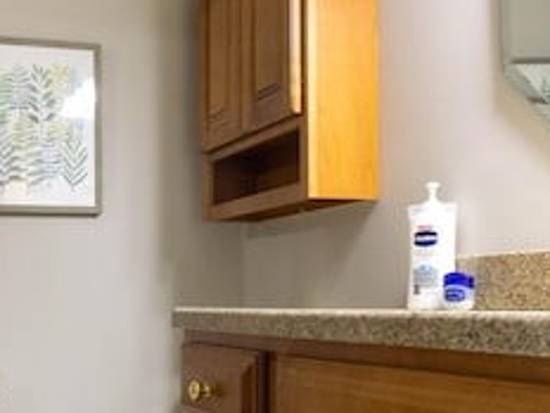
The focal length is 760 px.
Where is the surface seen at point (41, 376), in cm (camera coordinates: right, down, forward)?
(-68, 50, 211)

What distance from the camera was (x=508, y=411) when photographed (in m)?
0.72

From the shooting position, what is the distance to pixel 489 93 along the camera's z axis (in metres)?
1.67

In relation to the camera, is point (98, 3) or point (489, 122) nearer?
point (489, 122)

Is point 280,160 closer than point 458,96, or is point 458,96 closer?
point 458,96

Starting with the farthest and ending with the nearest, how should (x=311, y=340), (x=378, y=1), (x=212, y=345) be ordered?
(x=378, y=1) > (x=212, y=345) > (x=311, y=340)

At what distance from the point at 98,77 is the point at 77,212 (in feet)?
1.39

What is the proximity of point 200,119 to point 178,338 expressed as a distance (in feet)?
2.18

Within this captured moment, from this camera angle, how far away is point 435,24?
1.81 meters

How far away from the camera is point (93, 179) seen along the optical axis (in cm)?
225

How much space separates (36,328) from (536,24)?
1437mm

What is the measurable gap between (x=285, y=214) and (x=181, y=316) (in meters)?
0.95

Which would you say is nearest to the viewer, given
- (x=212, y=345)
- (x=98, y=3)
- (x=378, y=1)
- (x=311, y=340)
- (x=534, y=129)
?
(x=311, y=340)

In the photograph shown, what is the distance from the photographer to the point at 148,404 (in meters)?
2.27

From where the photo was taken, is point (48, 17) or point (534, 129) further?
point (48, 17)

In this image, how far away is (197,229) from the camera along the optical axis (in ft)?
7.97

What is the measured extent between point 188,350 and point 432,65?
0.87m

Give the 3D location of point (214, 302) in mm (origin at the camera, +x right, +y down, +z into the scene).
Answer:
(-198, 308, 2431)

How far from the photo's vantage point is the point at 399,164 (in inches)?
73.8

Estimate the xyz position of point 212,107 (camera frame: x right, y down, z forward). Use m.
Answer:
(-0.19, -0.28, 2.23)

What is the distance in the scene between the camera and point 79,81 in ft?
7.44

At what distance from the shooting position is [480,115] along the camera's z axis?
168 centimetres

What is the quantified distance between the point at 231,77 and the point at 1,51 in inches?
26.6
